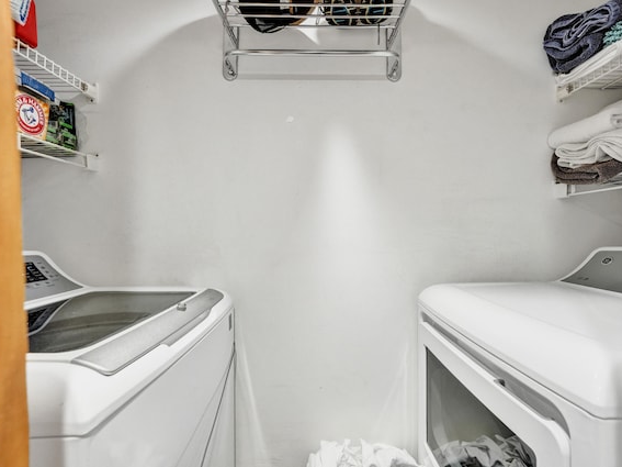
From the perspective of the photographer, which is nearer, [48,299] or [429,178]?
[48,299]

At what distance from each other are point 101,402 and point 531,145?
1.39 metres

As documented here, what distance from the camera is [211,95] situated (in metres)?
1.30

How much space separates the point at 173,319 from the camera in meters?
0.85

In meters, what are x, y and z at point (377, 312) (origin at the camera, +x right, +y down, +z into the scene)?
(0.23, 0.27, 1.31)

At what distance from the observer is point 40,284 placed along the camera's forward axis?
1161 millimetres

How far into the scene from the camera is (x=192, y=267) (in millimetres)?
1306

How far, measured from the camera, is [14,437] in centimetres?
35

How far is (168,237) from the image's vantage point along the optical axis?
131 cm

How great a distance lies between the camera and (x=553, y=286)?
114 centimetres

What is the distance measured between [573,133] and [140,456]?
1331 mm

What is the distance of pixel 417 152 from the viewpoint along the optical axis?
1.30m

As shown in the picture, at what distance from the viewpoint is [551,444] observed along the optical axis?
0.55 m

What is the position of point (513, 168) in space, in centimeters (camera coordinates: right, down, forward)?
(69, -22, 131)

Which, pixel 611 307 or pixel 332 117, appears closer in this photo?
pixel 611 307

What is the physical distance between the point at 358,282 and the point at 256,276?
34cm

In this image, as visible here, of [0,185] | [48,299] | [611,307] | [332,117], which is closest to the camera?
[0,185]

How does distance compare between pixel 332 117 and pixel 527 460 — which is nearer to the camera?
pixel 527 460

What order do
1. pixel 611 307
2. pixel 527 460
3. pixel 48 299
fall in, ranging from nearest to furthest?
1. pixel 527 460
2. pixel 611 307
3. pixel 48 299

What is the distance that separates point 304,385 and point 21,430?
1032mm

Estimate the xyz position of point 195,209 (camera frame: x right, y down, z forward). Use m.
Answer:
(-0.38, -0.08, 1.31)

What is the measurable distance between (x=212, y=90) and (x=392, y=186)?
677 millimetres

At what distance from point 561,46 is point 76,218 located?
1646mm
